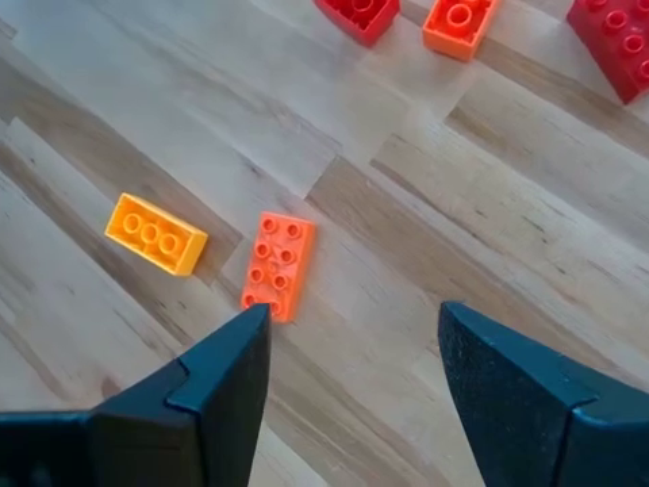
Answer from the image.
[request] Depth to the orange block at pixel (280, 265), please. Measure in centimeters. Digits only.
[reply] 27.2
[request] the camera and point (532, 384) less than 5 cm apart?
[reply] No.
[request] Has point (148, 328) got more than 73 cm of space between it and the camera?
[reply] No.
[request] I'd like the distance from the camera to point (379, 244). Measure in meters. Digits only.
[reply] 0.279
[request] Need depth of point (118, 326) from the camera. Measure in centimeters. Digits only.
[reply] 31.6
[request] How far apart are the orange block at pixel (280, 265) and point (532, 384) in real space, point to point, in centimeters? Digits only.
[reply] 21.2
